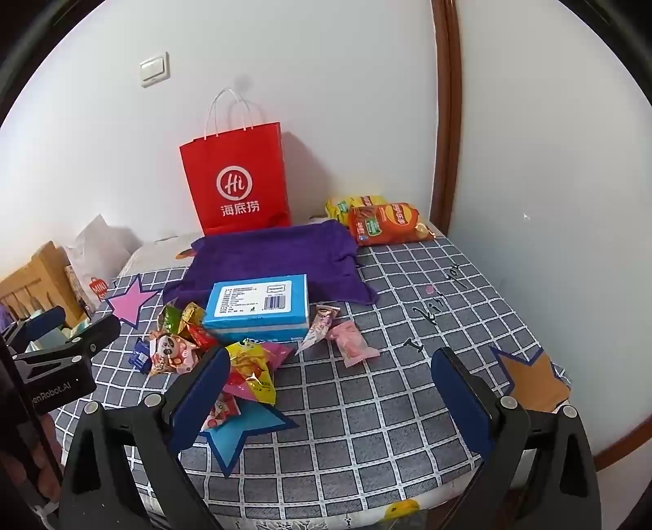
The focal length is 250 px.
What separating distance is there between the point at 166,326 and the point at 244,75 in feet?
1.928

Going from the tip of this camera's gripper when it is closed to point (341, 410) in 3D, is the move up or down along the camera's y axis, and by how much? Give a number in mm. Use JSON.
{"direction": "down", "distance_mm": 123}

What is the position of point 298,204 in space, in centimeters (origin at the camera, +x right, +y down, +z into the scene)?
(-9.1, -20.9, 69.4)

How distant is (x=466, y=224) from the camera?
2.168ft

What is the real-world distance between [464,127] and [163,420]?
0.801 metres

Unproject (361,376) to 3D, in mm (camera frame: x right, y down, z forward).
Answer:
(40, 129, 309)

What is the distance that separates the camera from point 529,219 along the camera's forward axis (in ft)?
1.370

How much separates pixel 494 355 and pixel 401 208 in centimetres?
39.0

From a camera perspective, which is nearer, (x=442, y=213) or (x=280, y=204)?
(x=280, y=204)

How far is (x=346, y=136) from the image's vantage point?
599 mm

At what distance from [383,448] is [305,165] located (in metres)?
0.648

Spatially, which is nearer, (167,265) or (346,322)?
(346,322)

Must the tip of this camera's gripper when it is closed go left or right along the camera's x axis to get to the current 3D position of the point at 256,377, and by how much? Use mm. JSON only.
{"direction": "left", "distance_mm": 91}

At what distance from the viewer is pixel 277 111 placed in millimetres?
524

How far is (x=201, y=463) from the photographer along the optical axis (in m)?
0.208

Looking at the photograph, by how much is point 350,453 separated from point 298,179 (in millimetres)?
636

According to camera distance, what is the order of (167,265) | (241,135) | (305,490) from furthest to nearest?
(167,265) > (241,135) > (305,490)

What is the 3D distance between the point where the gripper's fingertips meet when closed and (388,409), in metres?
0.198

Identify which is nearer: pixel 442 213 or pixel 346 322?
pixel 346 322

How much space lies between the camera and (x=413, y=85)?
521mm

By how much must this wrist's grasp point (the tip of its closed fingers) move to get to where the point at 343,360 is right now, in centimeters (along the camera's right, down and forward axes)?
(1.6, 7.6, 20.4)

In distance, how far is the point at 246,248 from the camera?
21.69 inches

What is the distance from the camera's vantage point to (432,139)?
24.83 inches

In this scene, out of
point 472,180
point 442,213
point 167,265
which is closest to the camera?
point 167,265

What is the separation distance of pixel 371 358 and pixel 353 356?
3.3 cm

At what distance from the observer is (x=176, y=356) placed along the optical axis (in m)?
0.289

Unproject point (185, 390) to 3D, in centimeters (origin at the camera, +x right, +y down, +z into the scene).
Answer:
(-5.1, 3.9, 7.1)
